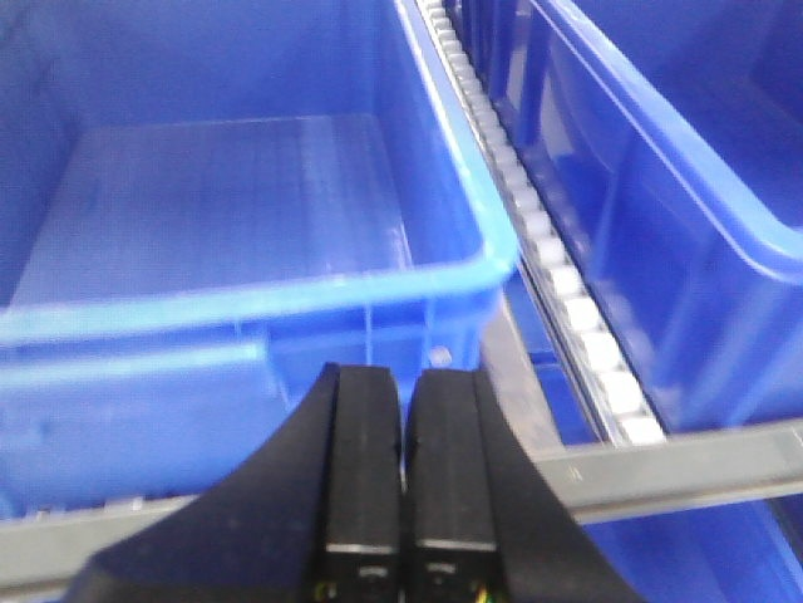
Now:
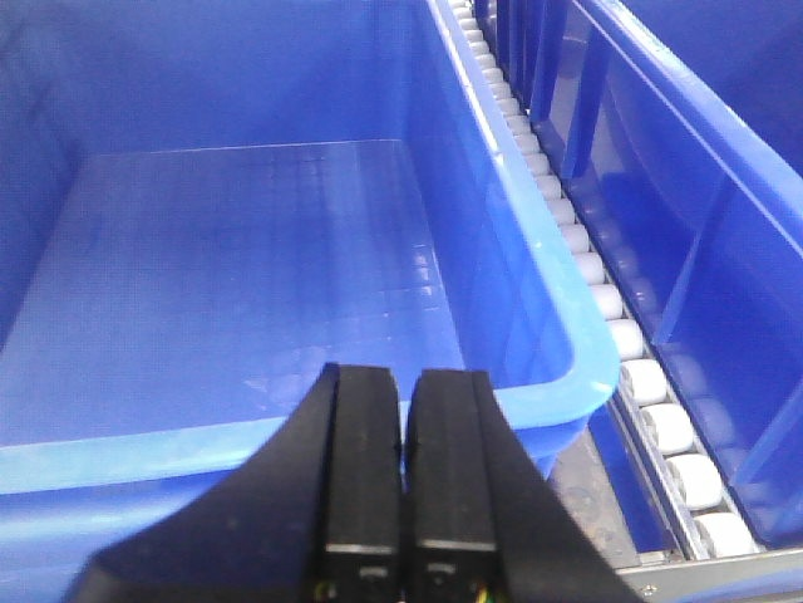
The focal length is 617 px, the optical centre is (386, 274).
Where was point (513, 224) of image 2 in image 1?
[450, 160]
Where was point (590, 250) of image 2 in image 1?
[539, 208]
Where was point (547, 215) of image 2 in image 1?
[477, 151]
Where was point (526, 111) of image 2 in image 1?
[487, 90]
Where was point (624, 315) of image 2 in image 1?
[566, 262]
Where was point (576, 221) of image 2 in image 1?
[528, 184]
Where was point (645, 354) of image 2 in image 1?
[582, 293]
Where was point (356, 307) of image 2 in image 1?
[330, 256]
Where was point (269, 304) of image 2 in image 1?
[251, 254]
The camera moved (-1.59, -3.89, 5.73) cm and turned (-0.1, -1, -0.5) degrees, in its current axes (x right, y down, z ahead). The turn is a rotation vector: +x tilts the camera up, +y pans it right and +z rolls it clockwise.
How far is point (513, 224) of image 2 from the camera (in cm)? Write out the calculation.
Same point in image 1: (450, 160)
Lens distortion: small
With the camera's turn undone = (450, 160) rotated by (0.1, 1, 0.5) degrees = (462, 159)
Shift in y = 159 − 224 = -65 px
Pixels from centre = 159 − 274 = -115 px
Depth = (focal length × move down − pixels from centre × move ahead) ÷ shift = (617 × (-3.89) − (-115) × 5.73) ÷ (-65) = (-2400.13 − (-658.95)) ÷ (-65) = -1741.18 ÷ (-65) = 26.8 cm
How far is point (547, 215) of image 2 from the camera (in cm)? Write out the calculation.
Same point in image 1: (477, 151)
Lens distortion: small
With the camera's turn undone = (477, 151) rotated by (0.1, 1, 0.5) degrees = (489, 150)
Shift in y = 150 − 215 = -65 px
Pixels from centre = 150 − 274 = -124 px
Depth = (focal length × move down − pixels from centre × move ahead) ÷ shift = (617 × (-3.89) − (-124) × 5.73) ÷ (-65) = (-2400.13 − (-710.52)) ÷ (-65) = -1689.61 ÷ (-65) = 26.0 cm
